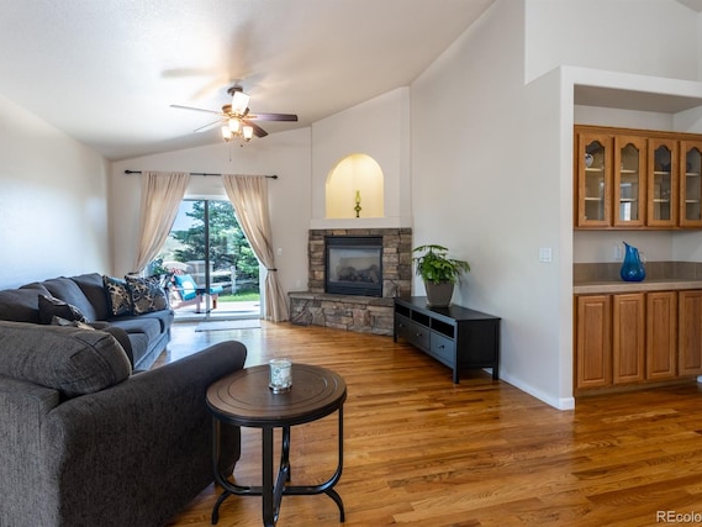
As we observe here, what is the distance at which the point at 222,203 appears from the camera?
21.1 ft

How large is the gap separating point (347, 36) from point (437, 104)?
62.5 inches

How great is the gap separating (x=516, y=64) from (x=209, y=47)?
2.61 metres

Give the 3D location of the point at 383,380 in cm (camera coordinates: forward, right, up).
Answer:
(361, 30, -111)

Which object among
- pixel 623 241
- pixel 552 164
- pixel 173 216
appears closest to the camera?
pixel 552 164

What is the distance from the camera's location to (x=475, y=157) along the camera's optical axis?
13.1 feet

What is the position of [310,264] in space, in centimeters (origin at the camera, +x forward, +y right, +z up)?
(643, -70, -2)

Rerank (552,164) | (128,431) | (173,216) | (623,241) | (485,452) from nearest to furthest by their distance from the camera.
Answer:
(128,431) → (485,452) → (552,164) → (623,241) → (173,216)

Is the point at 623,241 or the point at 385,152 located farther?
the point at 385,152

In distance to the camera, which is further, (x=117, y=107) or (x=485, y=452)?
(x=117, y=107)

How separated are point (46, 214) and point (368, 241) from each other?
3.97 m

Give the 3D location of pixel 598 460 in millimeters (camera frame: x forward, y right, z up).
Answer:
(2306, 1471, -1174)

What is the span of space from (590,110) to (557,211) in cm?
126

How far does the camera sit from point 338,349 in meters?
4.67

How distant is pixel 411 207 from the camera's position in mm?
5547

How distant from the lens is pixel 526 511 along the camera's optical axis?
1.87 m

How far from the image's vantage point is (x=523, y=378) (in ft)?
11.2

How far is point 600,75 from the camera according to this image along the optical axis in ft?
9.91

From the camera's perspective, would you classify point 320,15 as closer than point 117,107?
Yes

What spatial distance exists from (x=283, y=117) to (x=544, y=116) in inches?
96.2

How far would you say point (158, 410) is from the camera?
158cm

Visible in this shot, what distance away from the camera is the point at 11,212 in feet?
10.5

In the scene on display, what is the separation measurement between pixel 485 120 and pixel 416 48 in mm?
1257
